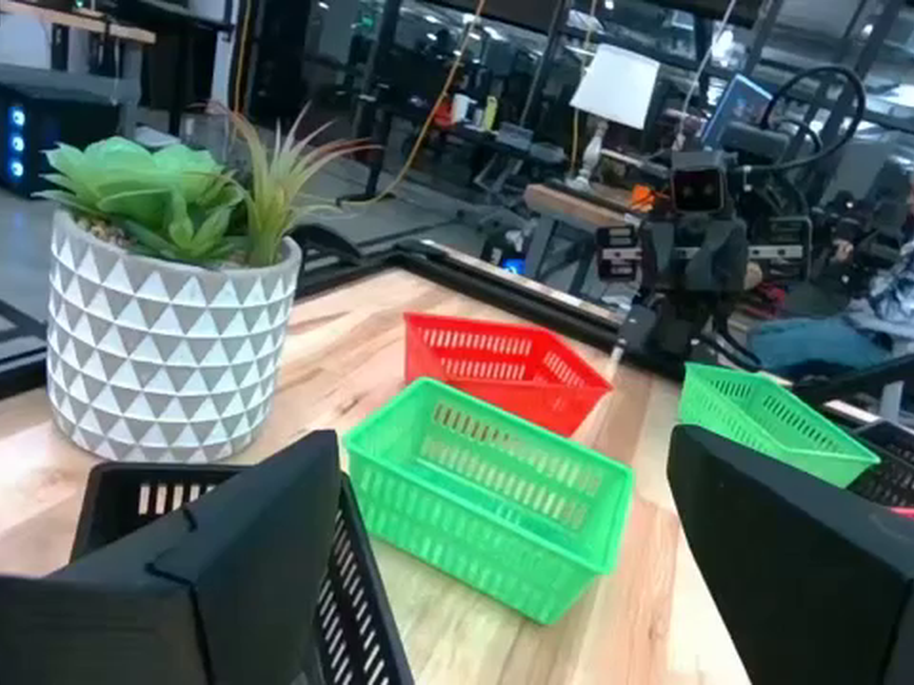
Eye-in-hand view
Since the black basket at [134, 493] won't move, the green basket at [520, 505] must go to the left in the image to meet it.
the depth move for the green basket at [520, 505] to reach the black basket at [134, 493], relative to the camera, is closer
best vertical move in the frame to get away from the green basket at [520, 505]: up
